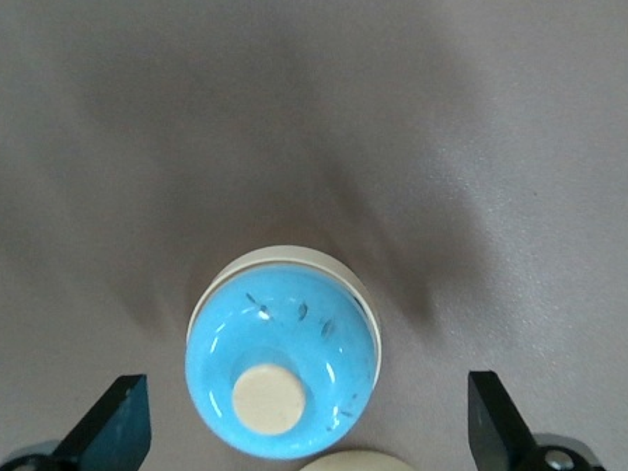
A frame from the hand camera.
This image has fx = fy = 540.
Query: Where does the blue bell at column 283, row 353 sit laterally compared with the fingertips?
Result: left 0.6 cm
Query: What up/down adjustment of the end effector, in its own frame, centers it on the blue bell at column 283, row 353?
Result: up 1.6 cm
